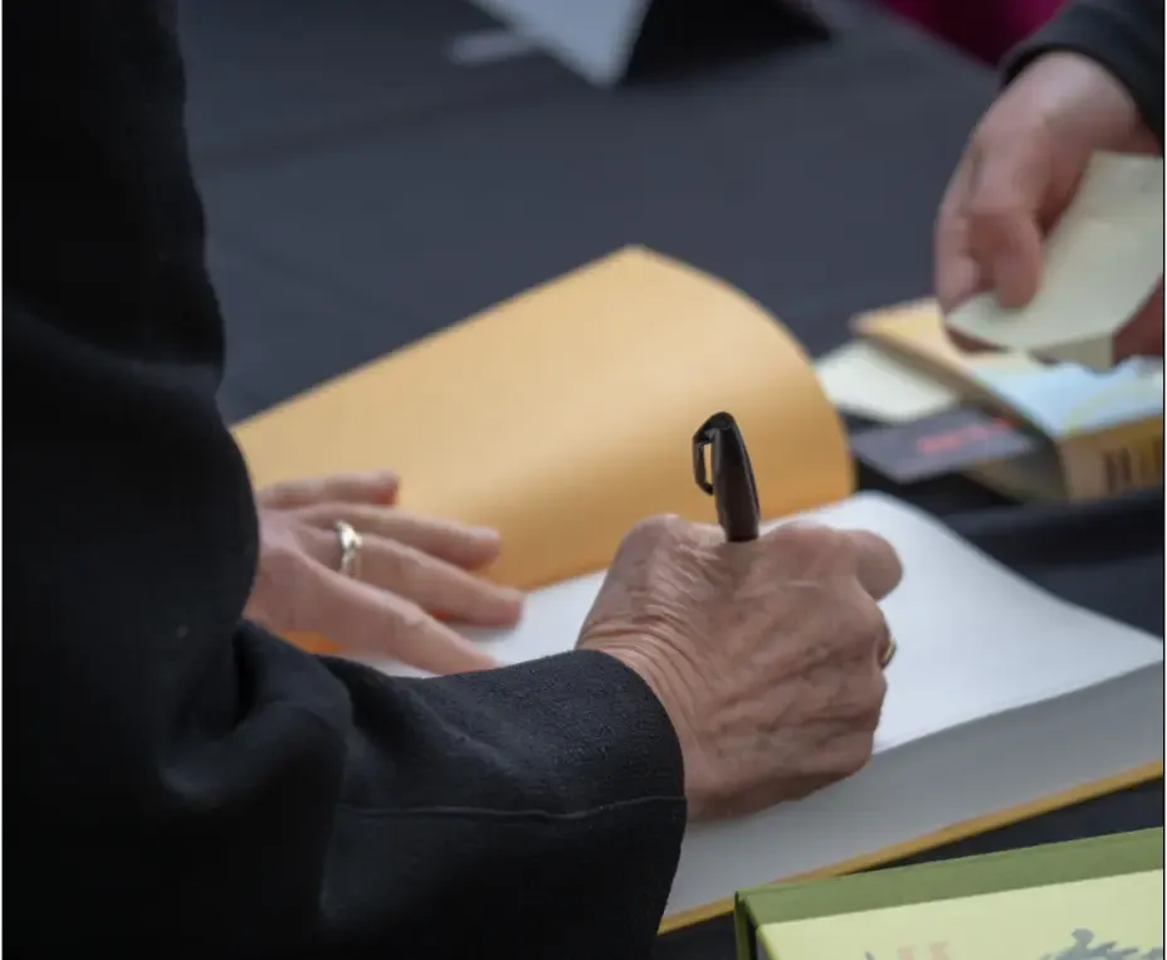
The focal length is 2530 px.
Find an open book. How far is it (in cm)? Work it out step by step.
Pixel: (941, 720)
Edges: (387, 669), (1161, 676)
Size in the image = √((1161 − 387)² + (676 − 669)²) = 774 px
True size ≈ 29.0 cm
Depth = focal length × true size / size in the image = 2530 × 29.0 / 774 = 94.8 cm
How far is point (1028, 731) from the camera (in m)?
0.939
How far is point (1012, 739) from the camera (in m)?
0.939
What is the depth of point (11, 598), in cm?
72.4
